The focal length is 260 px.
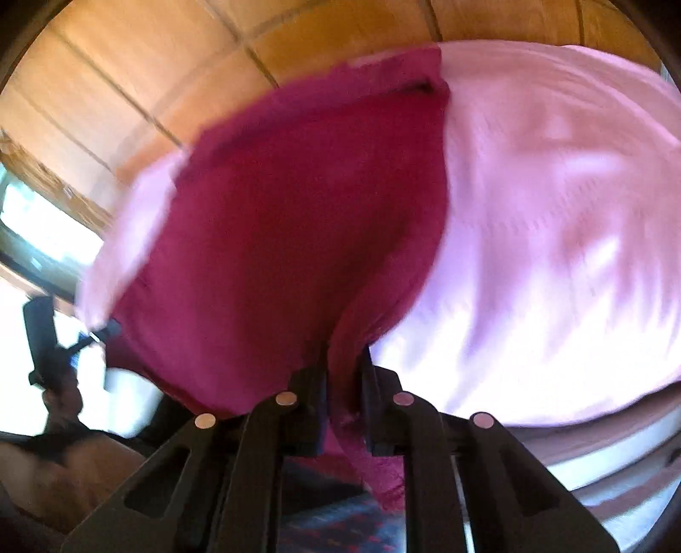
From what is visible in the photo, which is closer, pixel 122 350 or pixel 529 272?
pixel 529 272

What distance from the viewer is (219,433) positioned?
67 mm

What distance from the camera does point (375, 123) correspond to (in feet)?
0.697

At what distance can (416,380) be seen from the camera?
6.72 inches

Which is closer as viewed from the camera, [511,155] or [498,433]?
[498,433]

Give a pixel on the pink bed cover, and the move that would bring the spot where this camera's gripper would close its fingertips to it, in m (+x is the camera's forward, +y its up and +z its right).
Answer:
(553, 238), offset (0.025, 0.074, 0.164)

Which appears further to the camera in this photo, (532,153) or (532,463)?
(532,153)

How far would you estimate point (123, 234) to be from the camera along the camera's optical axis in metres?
0.543

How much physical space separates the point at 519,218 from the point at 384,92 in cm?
19.0

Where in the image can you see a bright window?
(38,221)

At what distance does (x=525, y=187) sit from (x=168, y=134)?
2.877 ft

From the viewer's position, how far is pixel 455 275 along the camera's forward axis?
17.6cm

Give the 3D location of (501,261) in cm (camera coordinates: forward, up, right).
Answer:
(16.6, 1.9, 11.5)

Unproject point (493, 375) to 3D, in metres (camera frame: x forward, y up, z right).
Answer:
(0.154, -0.061, 0.105)

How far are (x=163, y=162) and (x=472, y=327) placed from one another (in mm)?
931

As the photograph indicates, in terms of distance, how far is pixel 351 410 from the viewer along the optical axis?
0.108m

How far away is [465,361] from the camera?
163 millimetres

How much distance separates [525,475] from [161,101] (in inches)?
34.63

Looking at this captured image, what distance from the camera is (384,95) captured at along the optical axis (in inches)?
8.77
